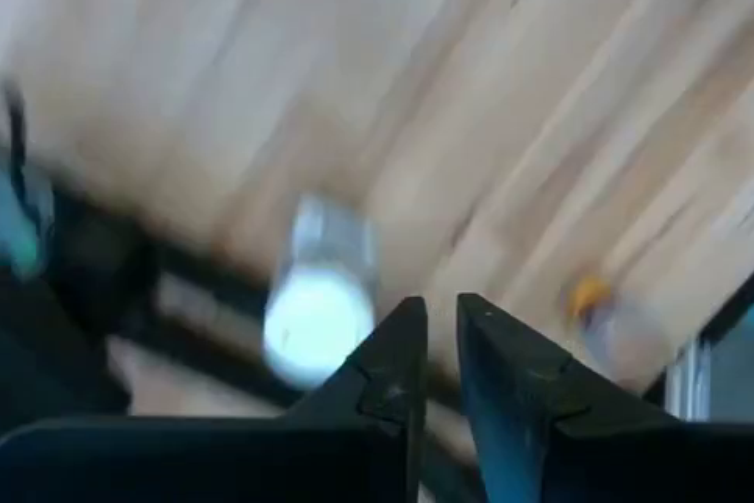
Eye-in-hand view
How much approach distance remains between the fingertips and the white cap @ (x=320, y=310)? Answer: 3.3 in from the fingertips.
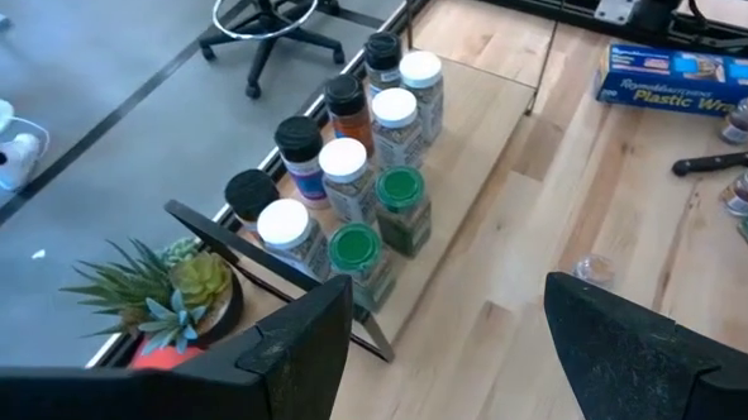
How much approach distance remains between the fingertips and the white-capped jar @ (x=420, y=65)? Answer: 14.8 in from the fingertips.
